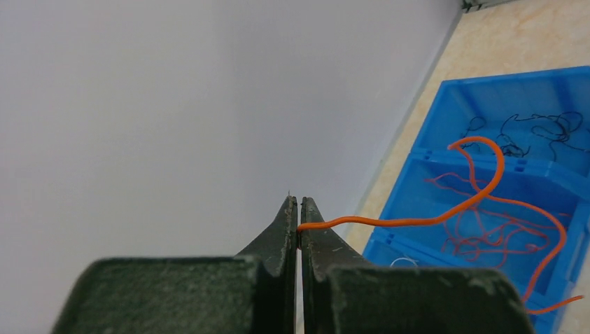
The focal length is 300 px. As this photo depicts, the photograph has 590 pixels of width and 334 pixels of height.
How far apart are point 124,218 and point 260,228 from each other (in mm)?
244

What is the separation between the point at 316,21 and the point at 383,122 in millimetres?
284

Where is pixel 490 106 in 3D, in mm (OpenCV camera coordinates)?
(350, -107, 530)

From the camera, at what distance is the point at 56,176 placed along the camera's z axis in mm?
433

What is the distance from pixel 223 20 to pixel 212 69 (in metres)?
0.084

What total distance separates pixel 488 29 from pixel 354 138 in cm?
39.0

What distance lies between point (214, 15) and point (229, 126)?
18.3 centimetres

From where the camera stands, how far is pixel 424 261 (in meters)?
0.416

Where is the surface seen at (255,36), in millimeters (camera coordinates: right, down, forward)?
(-70, -233, 538)

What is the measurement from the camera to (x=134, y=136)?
47.2 cm

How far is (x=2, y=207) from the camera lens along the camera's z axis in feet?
1.347

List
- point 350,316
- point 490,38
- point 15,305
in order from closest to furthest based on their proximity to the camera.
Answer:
point 350,316 → point 15,305 → point 490,38

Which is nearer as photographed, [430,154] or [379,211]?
[430,154]

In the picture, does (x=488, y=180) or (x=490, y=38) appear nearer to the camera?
(x=488, y=180)

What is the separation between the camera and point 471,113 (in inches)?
22.45

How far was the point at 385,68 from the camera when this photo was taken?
704 millimetres

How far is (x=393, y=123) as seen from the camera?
0.746m

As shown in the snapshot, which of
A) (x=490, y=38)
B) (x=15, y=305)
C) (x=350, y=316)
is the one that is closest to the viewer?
(x=350, y=316)

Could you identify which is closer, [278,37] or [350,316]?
[350,316]

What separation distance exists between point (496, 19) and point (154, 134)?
0.760 metres

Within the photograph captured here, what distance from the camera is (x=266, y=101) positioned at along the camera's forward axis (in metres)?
0.570

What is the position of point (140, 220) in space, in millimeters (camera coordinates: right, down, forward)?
(-255, 89, 499)

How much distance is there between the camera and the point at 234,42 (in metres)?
0.521
